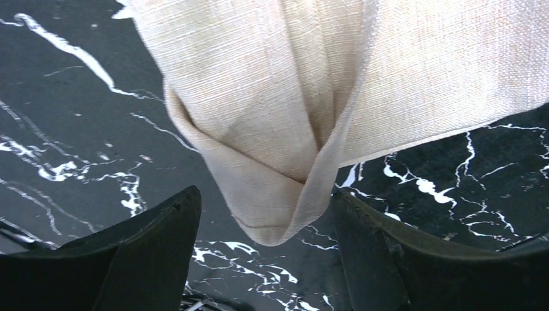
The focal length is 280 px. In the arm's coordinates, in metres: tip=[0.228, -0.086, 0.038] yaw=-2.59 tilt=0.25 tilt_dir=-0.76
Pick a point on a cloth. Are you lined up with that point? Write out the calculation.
Cloth: at (313, 84)
Going straight down, the gripper lands at: (264, 191)
Offset right in the image ≈ 0.020 m
Offset up in the image ≈ 0.058 m
Image right, in the arm's axes = (cos(yaw), sin(yaw)) = (cos(-2.59), sin(-2.59)) = (-0.852, -0.524)
Image up, in the arm's axes = (-sin(yaw), cos(yaw)) = (0.524, -0.852)
Move = offset right × image right + offset up × image up = 0.020 × (-0.852, -0.524) + 0.058 × (0.524, -0.852) = (0.013, -0.060) m
New position = tip + move = (0.228, -0.086) + (0.013, -0.060) = (0.241, -0.146) m
Length of the move = √(0.013² + (-0.060)²) = 0.061 m
Lined up (within 0.02 m)? 0.061 ≥ 0.02, so no
